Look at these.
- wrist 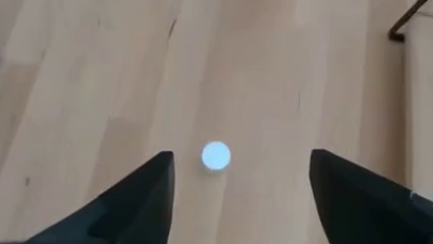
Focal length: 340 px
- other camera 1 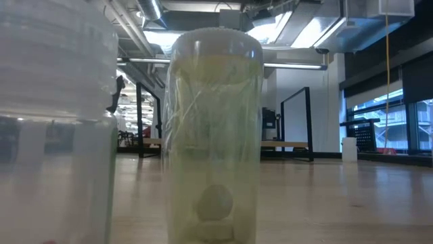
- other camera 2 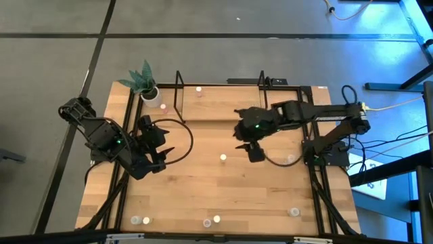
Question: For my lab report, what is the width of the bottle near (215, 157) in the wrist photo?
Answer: approx. 1.1 inches

